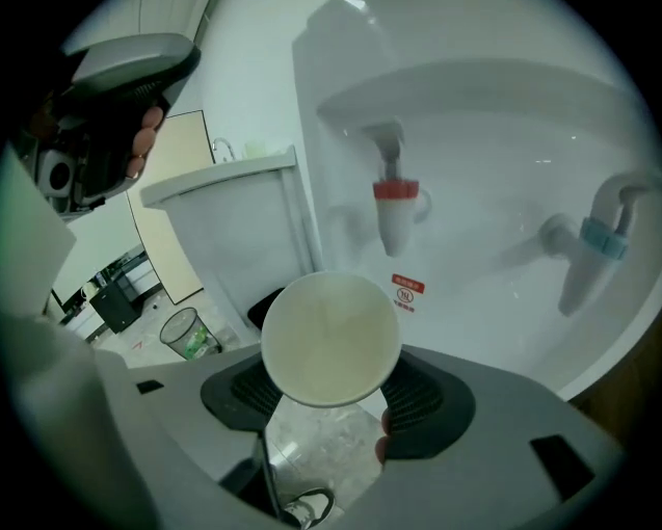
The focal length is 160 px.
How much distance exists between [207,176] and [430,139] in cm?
53.2

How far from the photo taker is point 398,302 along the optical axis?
15.9 centimetres

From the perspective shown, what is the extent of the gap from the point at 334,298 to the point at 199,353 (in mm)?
1012

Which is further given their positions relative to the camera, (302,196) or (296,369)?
(302,196)

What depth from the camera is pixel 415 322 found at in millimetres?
154

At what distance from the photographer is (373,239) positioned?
14.5cm

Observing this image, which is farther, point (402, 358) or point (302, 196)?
point (302, 196)

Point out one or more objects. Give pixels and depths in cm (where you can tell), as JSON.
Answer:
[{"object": "blue tap", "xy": [596, 254]}, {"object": "red tap", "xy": [395, 212]}, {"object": "white water dispenser", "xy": [486, 156]}, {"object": "white paper cup", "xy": [331, 337], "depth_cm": 7.6}]

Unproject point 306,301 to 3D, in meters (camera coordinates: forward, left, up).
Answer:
(0.080, 0.013, -0.019)

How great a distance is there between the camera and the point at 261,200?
53.0 centimetres

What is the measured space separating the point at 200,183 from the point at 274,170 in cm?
27.0

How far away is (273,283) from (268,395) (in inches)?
25.27

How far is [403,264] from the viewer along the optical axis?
133 millimetres

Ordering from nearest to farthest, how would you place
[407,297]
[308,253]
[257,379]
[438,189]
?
[257,379], [438,189], [407,297], [308,253]

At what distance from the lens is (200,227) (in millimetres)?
404

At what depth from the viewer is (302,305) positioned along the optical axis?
0.260 feet

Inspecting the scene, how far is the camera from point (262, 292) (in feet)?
2.089

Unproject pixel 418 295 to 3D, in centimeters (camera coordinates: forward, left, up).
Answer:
(13.7, -8.3, -2.9)
